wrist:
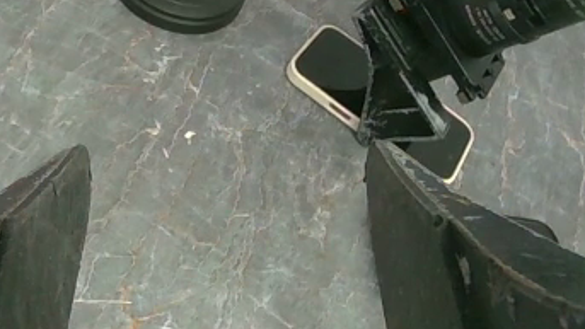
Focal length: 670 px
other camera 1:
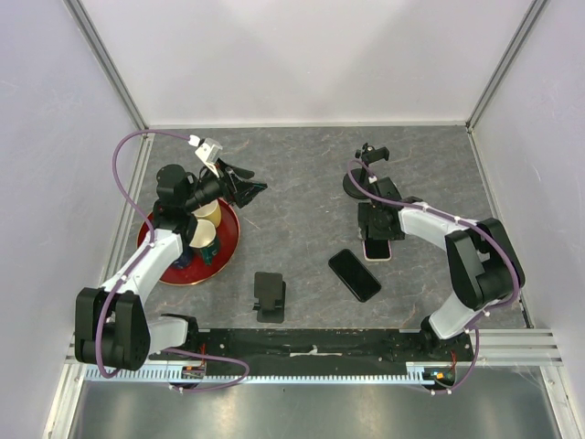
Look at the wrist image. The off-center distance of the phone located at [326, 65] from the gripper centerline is 7.5 centimeters right.
